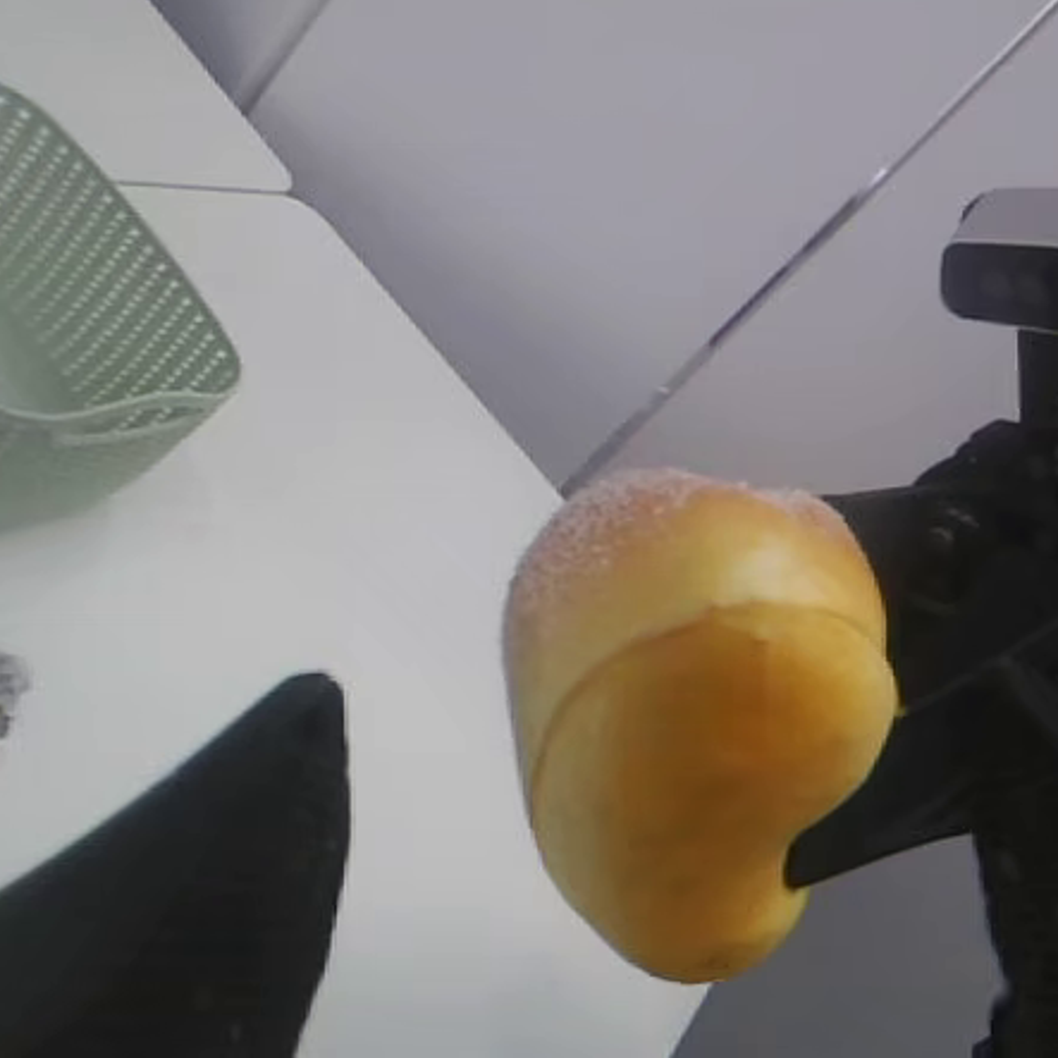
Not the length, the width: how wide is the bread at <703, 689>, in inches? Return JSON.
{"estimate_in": 2.0}
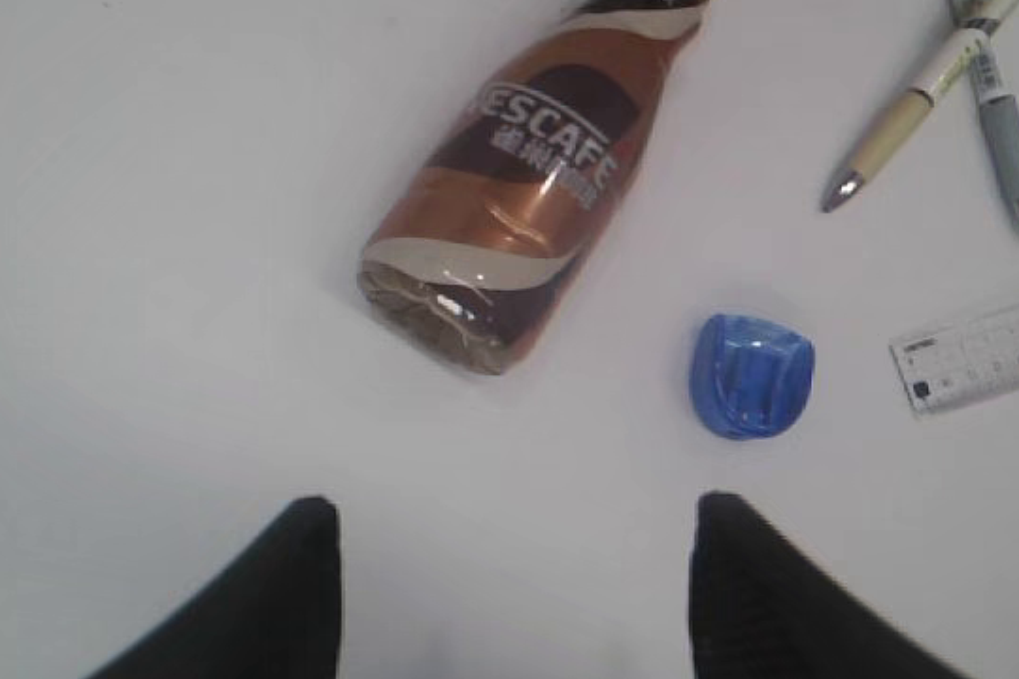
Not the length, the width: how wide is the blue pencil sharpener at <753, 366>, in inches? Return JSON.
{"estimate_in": 1.5}
